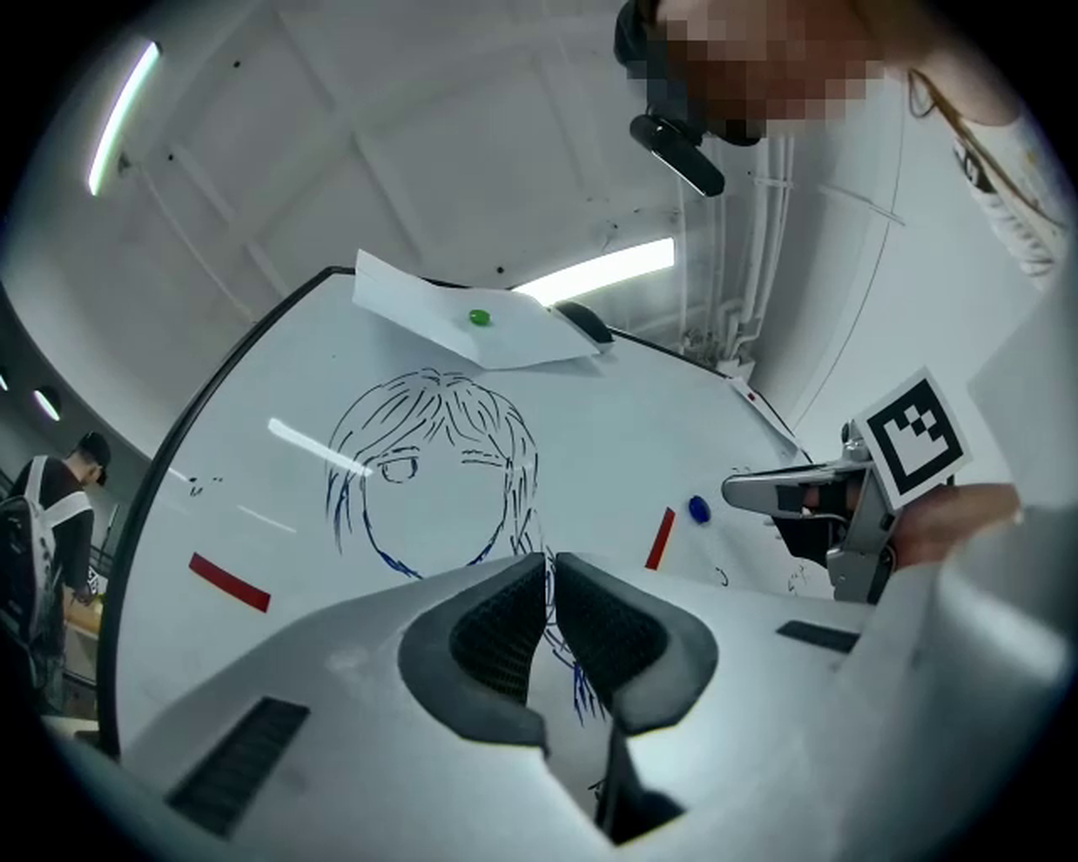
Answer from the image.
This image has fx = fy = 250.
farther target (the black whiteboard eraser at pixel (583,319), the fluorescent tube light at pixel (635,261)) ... The fluorescent tube light.
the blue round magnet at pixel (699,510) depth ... 23 centimeters.
